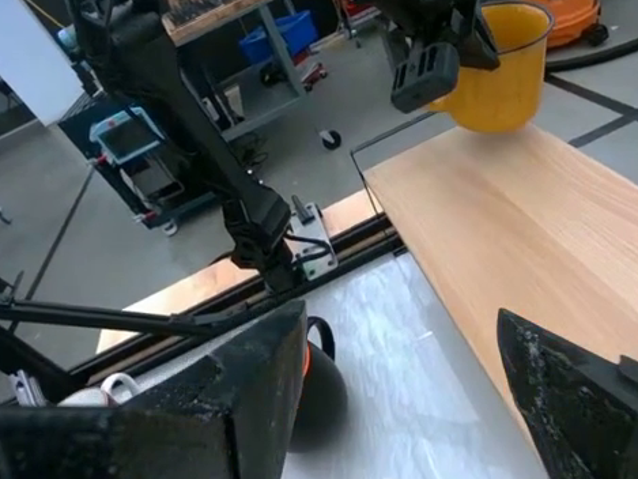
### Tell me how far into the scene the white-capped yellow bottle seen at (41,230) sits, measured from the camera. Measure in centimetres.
no white-capped yellow bottle in view

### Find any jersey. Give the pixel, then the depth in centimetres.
jersey not found

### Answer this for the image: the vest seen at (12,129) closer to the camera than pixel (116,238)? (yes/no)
not in this picture

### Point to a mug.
(509,68)

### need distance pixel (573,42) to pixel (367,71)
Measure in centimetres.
153

